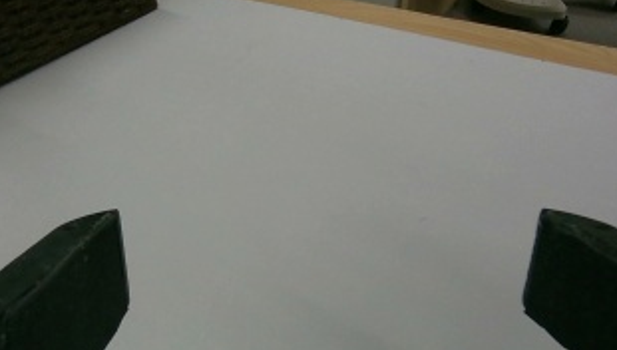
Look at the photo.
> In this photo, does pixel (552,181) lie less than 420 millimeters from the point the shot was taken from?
Yep
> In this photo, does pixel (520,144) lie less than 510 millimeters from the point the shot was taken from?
Yep
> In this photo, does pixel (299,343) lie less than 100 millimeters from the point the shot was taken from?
Nope
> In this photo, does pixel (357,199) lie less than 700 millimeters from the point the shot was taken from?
Yep
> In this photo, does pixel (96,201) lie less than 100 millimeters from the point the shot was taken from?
Nope
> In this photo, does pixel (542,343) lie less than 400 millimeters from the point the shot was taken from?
Yep
